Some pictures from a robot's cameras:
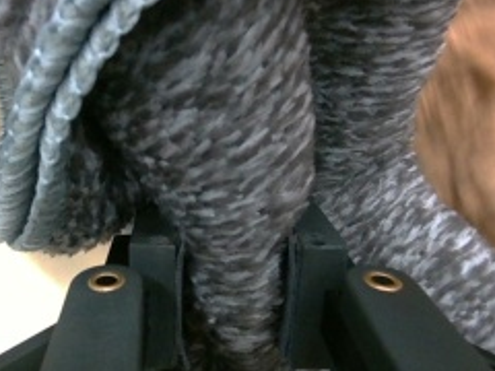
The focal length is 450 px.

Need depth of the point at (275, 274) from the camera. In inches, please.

3.2 inches.

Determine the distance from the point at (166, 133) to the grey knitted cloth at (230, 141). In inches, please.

0.4 inches.

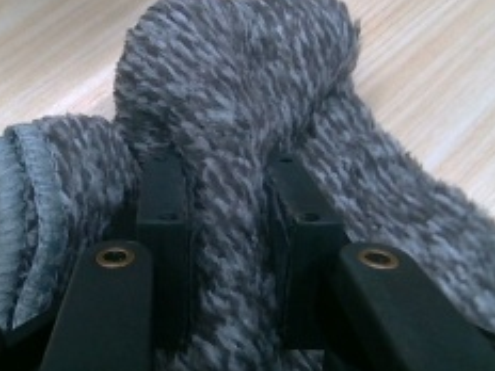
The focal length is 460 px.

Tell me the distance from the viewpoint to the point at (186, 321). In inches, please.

3.1 inches.

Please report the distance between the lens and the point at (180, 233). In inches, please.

3.0 inches.

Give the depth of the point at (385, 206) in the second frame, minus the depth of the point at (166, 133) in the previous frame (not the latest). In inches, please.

1.3 inches.

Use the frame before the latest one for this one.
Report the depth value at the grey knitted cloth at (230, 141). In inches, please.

2.8 inches.

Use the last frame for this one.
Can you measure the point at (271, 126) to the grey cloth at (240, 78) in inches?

0.5 inches.

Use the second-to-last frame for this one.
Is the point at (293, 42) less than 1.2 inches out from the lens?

Nope.

